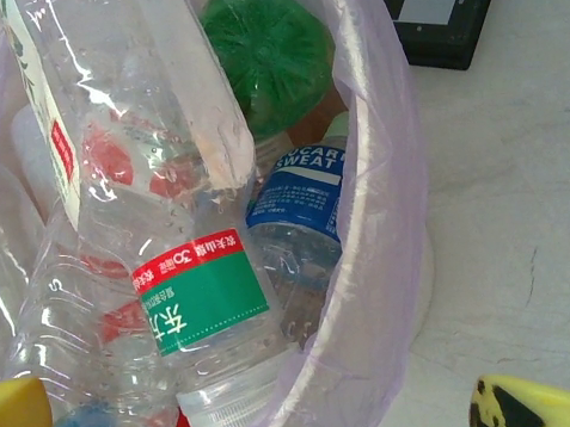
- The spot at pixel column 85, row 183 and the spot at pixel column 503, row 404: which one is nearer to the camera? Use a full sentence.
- Out of the spot at pixel column 85, row 183 and the spot at pixel column 503, row 404, closest to the camera is the spot at pixel column 503, row 404.
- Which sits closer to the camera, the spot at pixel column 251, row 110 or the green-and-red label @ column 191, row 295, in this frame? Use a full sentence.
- Of the two, the spot at pixel column 251, row 110 and the green-and-red label @ column 191, row 295, the one nearest the camera is the green-and-red label @ column 191, row 295.
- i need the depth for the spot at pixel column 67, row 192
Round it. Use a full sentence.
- The spot at pixel column 67, row 192 lies at roughly 14 centimeters from the camera.
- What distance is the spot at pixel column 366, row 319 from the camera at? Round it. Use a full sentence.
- Judging by eye, the spot at pixel column 366, row 319 is 11 centimeters from the camera.
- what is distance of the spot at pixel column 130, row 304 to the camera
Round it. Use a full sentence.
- The camera is separated from the spot at pixel column 130, row 304 by 18 centimeters.
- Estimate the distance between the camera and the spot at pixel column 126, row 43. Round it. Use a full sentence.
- The spot at pixel column 126, row 43 is at a depth of 15 centimeters.
